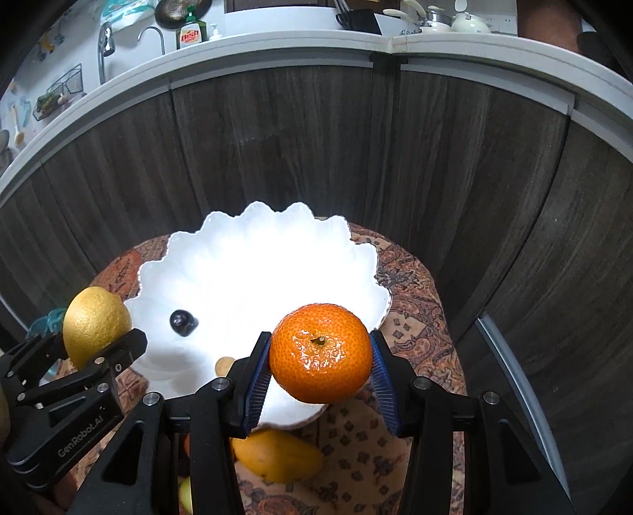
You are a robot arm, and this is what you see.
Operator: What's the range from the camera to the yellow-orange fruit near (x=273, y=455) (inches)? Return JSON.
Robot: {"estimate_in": 5.8}
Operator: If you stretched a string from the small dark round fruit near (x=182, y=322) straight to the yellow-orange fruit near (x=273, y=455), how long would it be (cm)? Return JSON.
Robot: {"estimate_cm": 17.3}
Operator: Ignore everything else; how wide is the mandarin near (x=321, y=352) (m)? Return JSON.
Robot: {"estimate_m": 0.043}
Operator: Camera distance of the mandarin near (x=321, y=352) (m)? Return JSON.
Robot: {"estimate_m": 0.090}
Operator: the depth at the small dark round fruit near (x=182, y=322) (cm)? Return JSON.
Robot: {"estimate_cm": 23.9}
